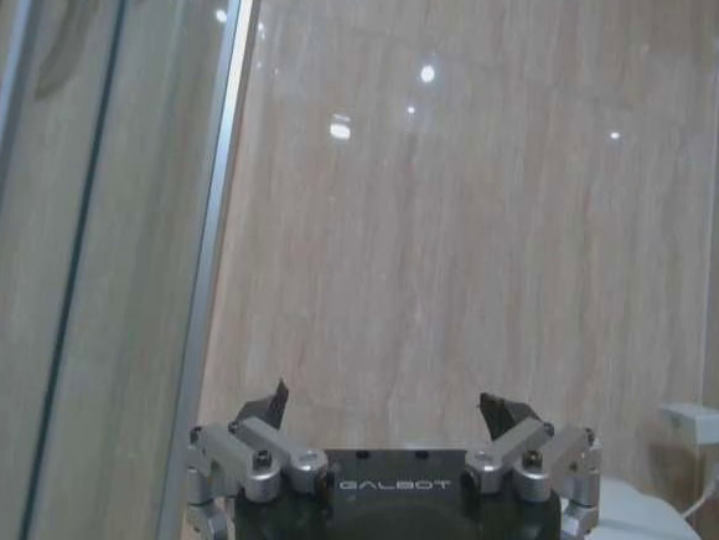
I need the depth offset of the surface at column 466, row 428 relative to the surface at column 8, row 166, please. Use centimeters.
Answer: 45.0
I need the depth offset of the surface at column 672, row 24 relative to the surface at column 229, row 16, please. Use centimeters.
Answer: 12.7
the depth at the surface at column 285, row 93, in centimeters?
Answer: 84.2
